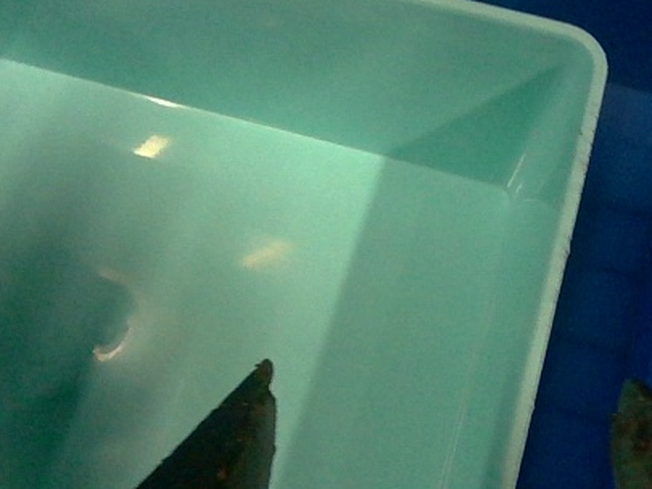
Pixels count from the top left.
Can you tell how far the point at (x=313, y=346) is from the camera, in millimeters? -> Approximately 256 millimeters.
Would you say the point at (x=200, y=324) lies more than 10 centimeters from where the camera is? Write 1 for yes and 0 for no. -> 1
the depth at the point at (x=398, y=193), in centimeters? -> Approximately 26.8 centimeters.
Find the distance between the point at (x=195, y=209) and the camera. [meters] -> Approximately 0.282 meters.
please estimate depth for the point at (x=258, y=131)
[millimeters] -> Approximately 286 millimeters.
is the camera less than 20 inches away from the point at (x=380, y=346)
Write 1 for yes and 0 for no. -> 1
